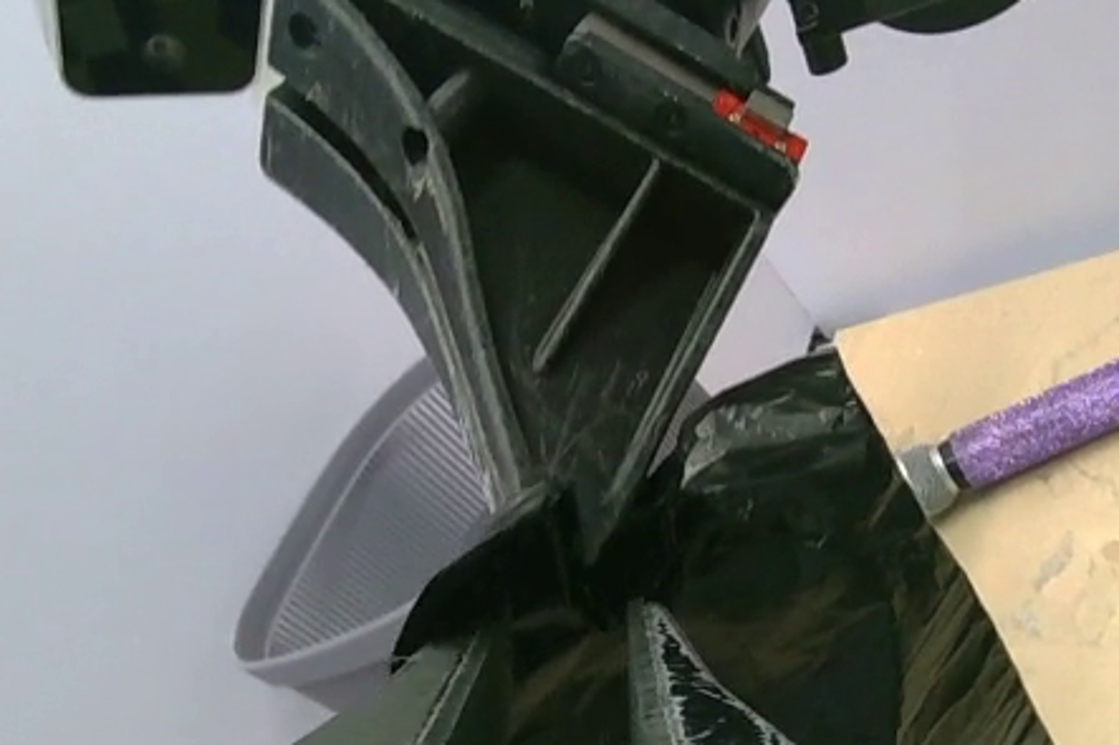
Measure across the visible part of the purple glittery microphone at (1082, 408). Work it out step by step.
Actual size: about 3.7 cm
Endpoints: (1071, 382), (1096, 437)
Apparent size = sqrt((1096 - 1071)^2 + (437 - 382)^2) = 60 px
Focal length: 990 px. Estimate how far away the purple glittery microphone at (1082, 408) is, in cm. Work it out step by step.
Depth = focal length * actual size / apparent size = 990 * 3.7 / 60 = 61.0 cm
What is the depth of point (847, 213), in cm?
84.4
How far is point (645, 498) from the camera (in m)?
0.166
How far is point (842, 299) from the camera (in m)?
0.922
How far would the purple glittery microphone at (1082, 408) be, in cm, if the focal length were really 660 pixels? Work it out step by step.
Depth = focal length * actual size / apparent size = 660 * 3.7 / 60 = 40.7 cm
